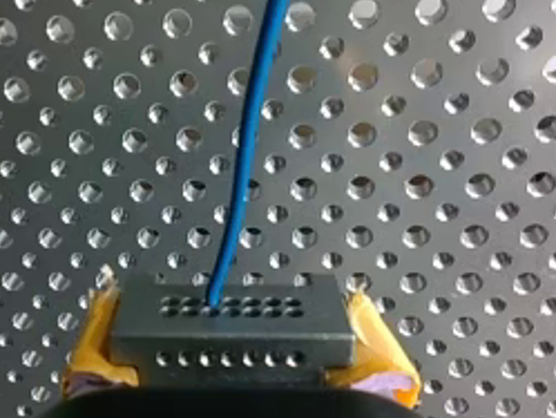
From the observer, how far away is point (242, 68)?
0.225 meters

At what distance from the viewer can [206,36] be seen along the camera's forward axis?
22.1cm

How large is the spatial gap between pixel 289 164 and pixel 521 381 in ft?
0.431

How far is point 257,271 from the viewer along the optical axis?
26.1 cm

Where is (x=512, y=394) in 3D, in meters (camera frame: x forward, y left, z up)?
(0.281, -0.095, -0.075)

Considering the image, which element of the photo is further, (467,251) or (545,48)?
(467,251)

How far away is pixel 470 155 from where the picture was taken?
23.6 centimetres

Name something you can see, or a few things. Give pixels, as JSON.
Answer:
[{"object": "blue cable", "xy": [253, 115]}, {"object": "grey connector", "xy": [233, 314]}]

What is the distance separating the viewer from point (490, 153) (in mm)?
235

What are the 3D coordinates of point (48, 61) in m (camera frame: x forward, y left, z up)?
(0.227, 0.079, 0.051)

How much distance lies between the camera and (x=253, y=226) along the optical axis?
253 millimetres

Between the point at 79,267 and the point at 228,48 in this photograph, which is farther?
the point at 79,267

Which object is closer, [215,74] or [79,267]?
[215,74]

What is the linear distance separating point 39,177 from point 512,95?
16.8 cm

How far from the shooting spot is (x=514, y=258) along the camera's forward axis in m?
0.253

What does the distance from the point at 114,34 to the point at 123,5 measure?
0.010 m

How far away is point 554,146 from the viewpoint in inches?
9.18

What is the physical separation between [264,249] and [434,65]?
0.089 metres
